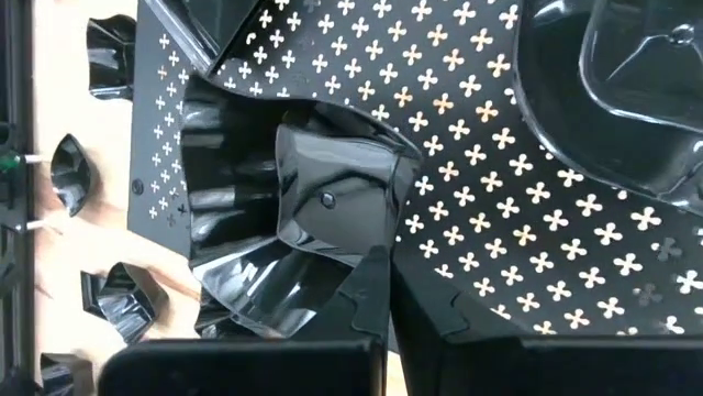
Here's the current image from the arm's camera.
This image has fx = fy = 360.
Determine the distance from the surface at column 237, row 74 to the surface at column 637, row 376.
Answer: 17.7 centimetres.
depth from camera for the surface at column 420, row 367
Answer: 7.3 centimetres.
Could you estimate how far the surface at column 237, row 74 is from the camera?
Answer: 17.0 centimetres.
Which is at a greater distance from the camera, the surface at column 138, row 325 or the surface at column 34, row 85?
Answer: The surface at column 34, row 85.
Which sits in front relative to the camera, the surface at column 29, row 29 or the surface at column 637, row 376?
Answer: The surface at column 637, row 376.
From this vantage point, how far off is the surface at column 91, row 287?
Answer: 49.3 centimetres.
Please determine how far apart the surface at column 138, row 325 and the surface at column 91, row 287 are.
Answer: 12.0 centimetres.
